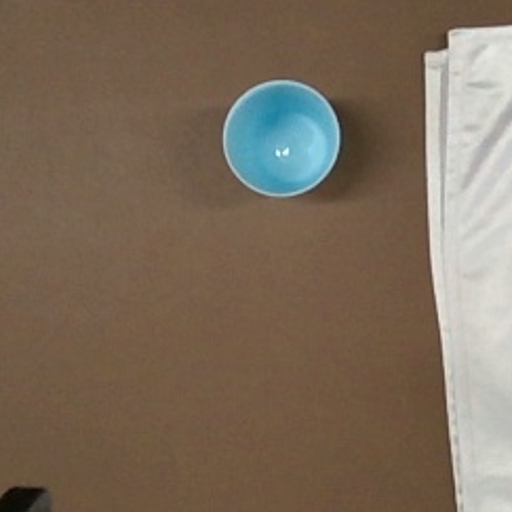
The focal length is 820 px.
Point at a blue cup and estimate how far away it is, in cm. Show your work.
Pixel: (283, 135)
Endpoints: (282, 81), (282, 197)
Apparent size = 197 - 81 = 116 px
Actual size ≈ 8.2 cm
Distance from the camera = focal length * actual size / apparent size = 820 * 8.2 / 116 = 58.0 cm
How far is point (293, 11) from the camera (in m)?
0.620
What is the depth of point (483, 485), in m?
0.615
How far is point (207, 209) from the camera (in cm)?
62.2
